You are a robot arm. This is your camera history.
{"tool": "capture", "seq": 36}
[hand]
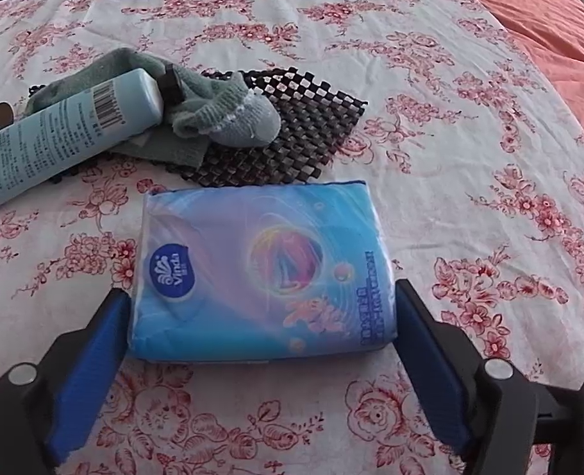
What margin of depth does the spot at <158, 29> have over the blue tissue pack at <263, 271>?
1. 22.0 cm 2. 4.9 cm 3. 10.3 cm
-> 3
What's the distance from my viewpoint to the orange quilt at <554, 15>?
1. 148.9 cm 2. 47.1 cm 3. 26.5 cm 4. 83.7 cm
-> 4
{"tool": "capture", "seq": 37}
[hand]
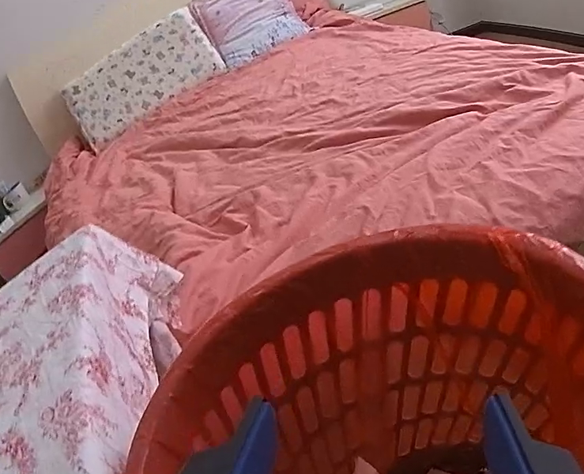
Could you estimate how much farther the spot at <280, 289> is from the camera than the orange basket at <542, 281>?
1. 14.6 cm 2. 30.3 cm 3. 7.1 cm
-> 3
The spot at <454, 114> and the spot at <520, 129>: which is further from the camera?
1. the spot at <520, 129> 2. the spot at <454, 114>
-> 2
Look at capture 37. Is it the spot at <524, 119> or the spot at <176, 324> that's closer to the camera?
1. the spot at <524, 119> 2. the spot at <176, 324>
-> 2
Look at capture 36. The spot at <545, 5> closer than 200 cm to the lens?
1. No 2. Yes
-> 2
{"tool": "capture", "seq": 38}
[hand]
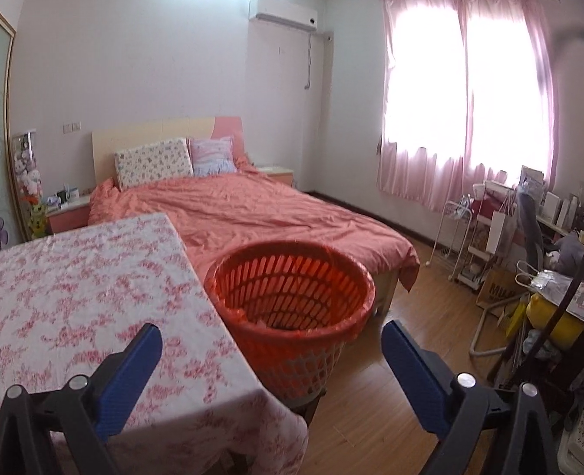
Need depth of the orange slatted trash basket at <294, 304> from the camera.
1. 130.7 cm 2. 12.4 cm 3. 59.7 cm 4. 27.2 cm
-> 3
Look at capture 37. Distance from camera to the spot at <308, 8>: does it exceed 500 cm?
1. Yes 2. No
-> 2
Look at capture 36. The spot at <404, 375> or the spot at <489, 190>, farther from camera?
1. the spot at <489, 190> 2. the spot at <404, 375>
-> 1
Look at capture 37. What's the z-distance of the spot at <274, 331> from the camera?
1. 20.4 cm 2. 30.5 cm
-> 2
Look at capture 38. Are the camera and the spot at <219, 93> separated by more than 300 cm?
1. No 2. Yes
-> 1
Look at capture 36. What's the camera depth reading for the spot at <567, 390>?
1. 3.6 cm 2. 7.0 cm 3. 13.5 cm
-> 2
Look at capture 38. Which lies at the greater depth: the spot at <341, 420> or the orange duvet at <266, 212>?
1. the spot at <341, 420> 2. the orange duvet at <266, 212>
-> 2
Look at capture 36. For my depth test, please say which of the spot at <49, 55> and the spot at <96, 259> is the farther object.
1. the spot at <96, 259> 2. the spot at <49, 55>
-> 2
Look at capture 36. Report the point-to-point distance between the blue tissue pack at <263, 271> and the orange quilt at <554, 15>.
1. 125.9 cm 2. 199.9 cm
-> 1
